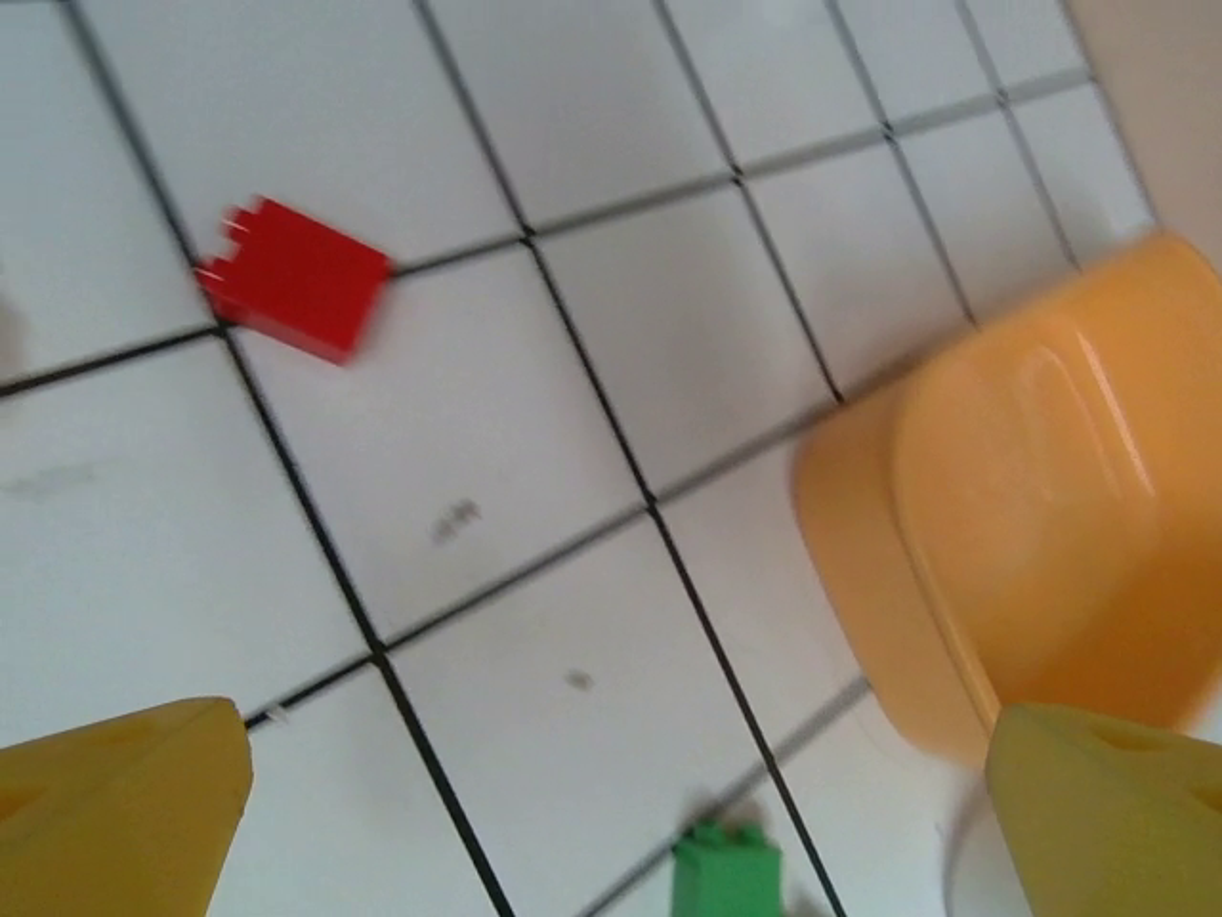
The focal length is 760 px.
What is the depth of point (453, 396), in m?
0.232
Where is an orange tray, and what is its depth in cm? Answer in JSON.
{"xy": [1033, 516], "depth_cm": 34.4}
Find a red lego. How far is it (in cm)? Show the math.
Location: (296, 281)
Opposite edges: (265, 335), (318, 223)
Span in pixels = sqrt((318 - 265)^2 + (335 - 223)^2) = 124 px
Physical span ≈ 3.4 cm
Depth = focal length * physical span / span in pixels = 760 * 3.4 / 124 = 20.8 cm
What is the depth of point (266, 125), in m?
0.220
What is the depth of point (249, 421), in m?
0.204
